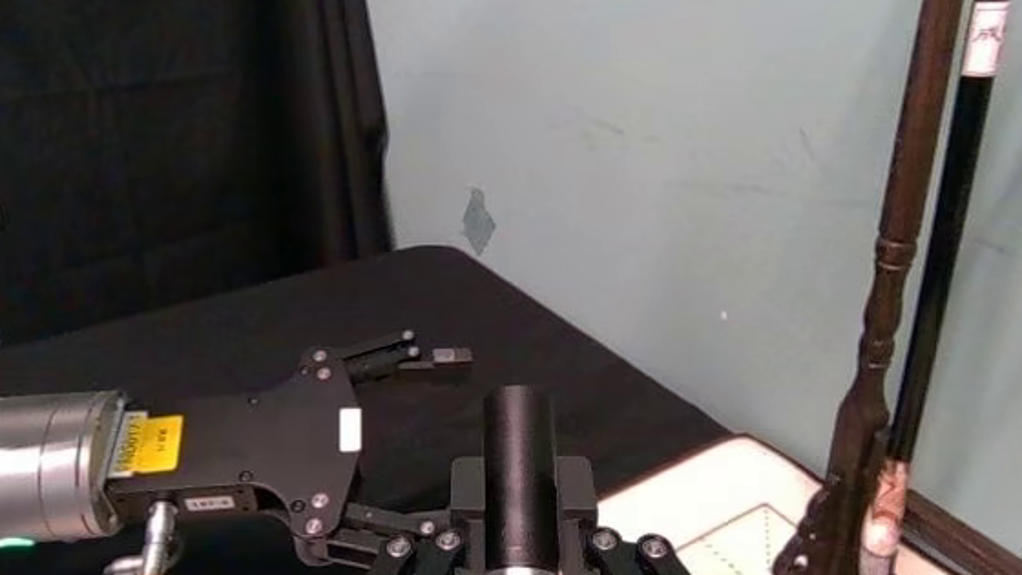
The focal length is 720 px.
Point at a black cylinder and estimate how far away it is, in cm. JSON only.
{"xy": [521, 473], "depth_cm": 15.7}
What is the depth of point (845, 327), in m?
0.396
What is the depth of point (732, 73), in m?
0.424
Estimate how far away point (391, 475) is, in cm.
46.9
